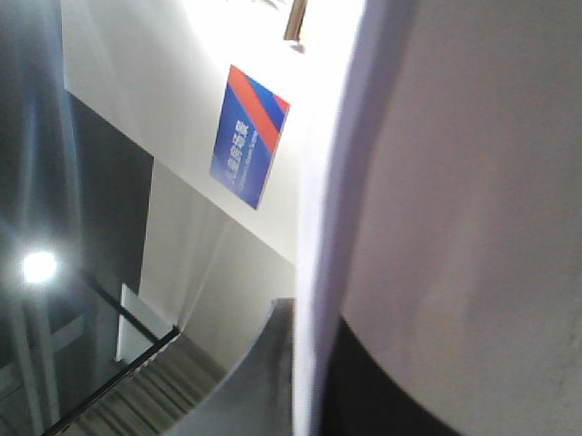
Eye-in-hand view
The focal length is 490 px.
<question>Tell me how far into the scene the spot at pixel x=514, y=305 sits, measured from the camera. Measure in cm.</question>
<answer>About 24.8 cm from the camera.</answer>
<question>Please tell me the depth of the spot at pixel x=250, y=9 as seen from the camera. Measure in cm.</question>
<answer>Depth: 175.4 cm.</answer>
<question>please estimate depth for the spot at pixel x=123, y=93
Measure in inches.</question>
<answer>About 91.0 in from the camera.</answer>
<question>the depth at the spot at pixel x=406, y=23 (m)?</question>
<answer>0.227 m.</answer>
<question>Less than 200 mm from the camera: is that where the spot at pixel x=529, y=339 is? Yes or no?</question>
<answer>No.</answer>
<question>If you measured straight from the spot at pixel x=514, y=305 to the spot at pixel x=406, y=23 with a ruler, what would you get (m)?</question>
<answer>0.148 m</answer>
